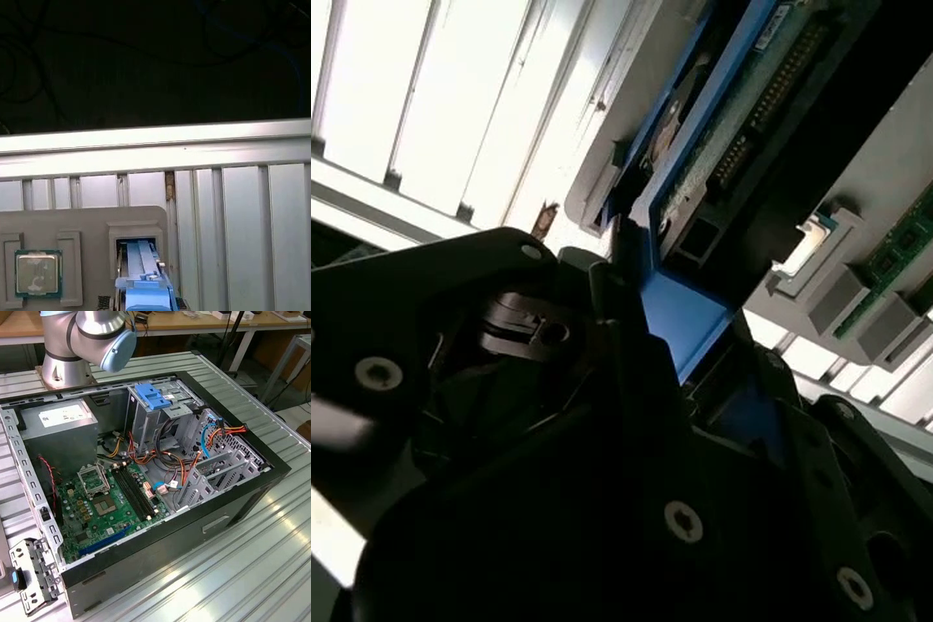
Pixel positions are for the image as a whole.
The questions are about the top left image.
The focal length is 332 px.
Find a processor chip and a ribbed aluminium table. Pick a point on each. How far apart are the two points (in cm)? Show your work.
Processor chip: pixel (37, 274), depth ≈ 25.6 cm
Ribbed aluminium table: pixel (276, 230), depth ≈ 28.0 cm
Offset across the image ≈ 19.9 cm
Depth offset = 28.0 − 25.6 = 2.4 cm
Straight-line distance = √(offset across the image² + depth offset²) = √(19.9² + 2.4²) = 20.0 cm
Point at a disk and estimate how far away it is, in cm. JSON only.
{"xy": [141, 262], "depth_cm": 18.3}
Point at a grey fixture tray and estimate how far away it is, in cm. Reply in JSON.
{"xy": [84, 222], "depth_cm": 26.8}
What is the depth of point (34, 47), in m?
1.087
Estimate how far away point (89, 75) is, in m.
1.090
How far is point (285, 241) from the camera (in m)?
0.281
